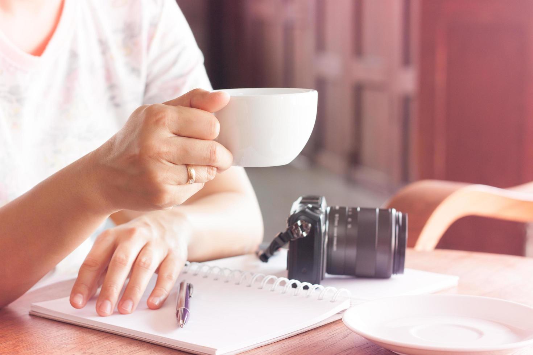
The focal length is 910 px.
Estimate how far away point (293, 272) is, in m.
0.809
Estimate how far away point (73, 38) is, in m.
0.999
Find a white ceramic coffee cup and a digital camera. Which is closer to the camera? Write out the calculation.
White ceramic coffee cup: pixel (267, 124), depth ≈ 68.4 cm
Digital camera: pixel (341, 241), depth ≈ 82.6 cm
Comparison: 68.4 < 82.6
Answer: white ceramic coffee cup
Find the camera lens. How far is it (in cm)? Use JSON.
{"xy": [365, 241], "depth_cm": 82.2}
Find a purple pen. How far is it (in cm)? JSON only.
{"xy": [183, 303], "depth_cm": 73.7}
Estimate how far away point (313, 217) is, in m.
0.801
